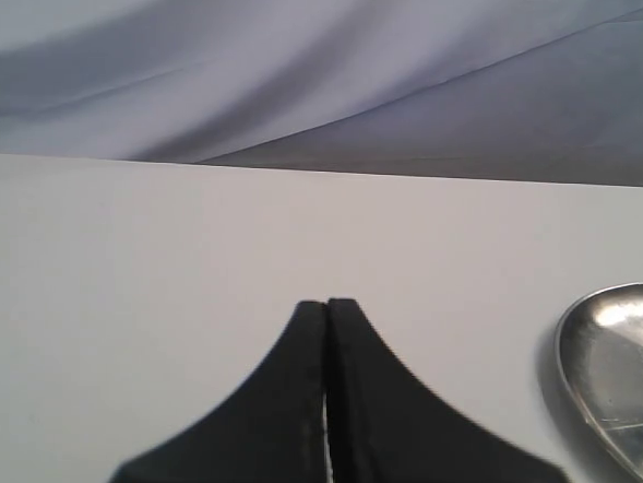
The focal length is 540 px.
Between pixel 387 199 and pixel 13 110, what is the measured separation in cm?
87.7

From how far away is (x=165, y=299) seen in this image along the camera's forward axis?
0.457 m

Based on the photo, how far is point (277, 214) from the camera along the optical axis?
0.584 metres

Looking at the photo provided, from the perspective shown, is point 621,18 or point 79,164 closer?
point 79,164

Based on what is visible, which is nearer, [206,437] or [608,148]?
[206,437]

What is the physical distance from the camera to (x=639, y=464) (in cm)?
31.7

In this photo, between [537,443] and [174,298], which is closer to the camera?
[537,443]

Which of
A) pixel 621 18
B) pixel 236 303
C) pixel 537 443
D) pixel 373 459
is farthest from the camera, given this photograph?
pixel 621 18

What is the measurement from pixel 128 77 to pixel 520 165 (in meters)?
0.798

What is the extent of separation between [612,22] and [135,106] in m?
0.906

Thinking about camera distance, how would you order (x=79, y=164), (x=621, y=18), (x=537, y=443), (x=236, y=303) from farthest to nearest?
1. (x=621, y=18)
2. (x=79, y=164)
3. (x=236, y=303)
4. (x=537, y=443)

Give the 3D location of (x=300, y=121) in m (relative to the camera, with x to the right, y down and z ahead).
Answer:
(-0.042, -0.241, 1.070)

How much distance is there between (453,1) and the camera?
93.3cm

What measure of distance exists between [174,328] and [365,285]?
162mm

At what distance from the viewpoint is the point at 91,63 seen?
40.50 inches

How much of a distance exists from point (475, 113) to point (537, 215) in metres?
0.518

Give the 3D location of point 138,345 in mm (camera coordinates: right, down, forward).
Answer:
(-137, 78, 409)

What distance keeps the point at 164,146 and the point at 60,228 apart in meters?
0.590

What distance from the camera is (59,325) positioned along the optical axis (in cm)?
43.0

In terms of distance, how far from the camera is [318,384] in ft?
0.265

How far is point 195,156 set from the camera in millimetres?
1126

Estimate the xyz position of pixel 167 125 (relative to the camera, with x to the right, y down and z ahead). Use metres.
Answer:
(-0.314, -0.237, 1.089)

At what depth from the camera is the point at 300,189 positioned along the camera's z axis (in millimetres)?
636
